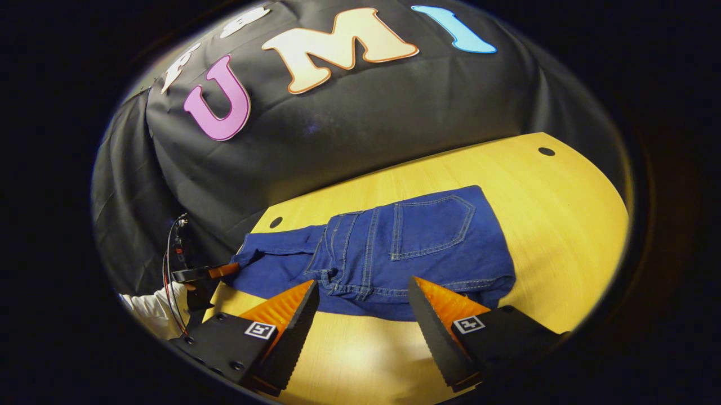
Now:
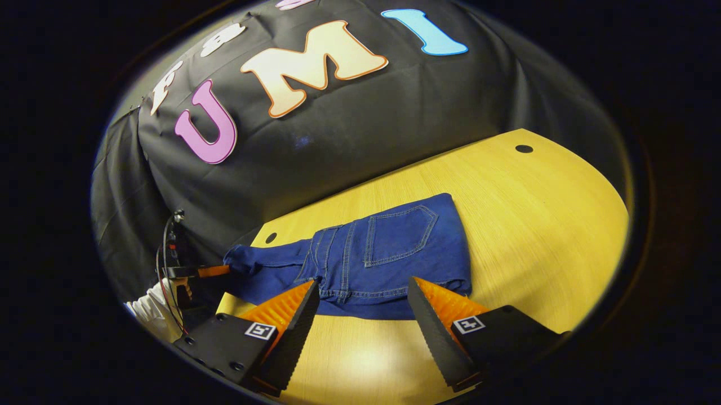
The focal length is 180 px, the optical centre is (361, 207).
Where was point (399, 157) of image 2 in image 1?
[422, 146]
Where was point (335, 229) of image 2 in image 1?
[355, 215]
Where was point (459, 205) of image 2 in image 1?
[489, 199]
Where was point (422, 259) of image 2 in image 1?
[464, 253]
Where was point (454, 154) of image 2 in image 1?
[478, 149]
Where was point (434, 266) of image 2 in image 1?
[478, 261]
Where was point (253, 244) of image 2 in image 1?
[256, 228]
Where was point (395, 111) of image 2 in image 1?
[424, 98]
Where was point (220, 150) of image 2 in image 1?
[230, 126]
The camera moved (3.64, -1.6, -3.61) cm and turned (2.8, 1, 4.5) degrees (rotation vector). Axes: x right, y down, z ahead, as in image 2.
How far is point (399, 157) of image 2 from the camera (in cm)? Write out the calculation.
Same point in image 1: (422, 146)
Lens distortion: too large to triangulate
Depth ~ 50.4 cm
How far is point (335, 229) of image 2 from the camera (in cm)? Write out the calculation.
Same point in image 1: (355, 215)
Lens distortion: small
Corrected for the turn = (355, 215) rotated by (-2.8, -1, -4.5) degrees = (353, 224)
Shift in x = 353 - 335 = 18 px
Pixels from centre = 353 - 361 = -8 px
Depth = (focal length * move right - pixels from centre * move ahead) / shift = (180 * 3.64 - (-8) * (-3.61)) / 18 = (655.2 - 28.88) / 18 = 626.32 / 18 = 34.8 cm
